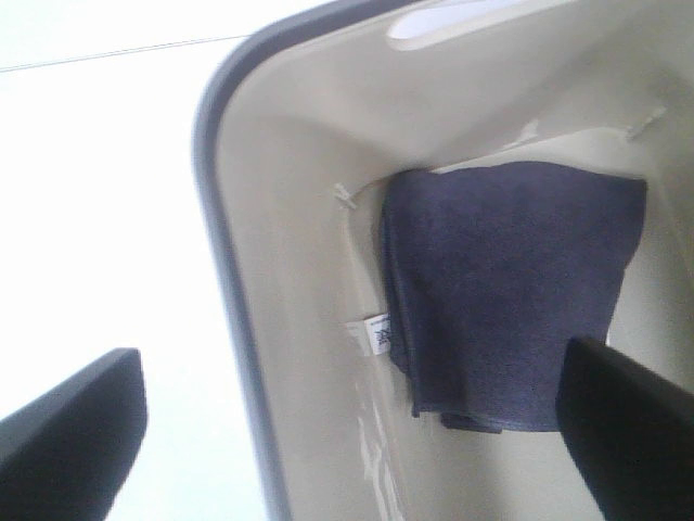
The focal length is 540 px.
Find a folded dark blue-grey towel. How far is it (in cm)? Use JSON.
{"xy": [510, 288], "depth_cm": 33.4}
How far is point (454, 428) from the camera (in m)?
0.356
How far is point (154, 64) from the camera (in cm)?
40.0
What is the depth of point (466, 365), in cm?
33.2
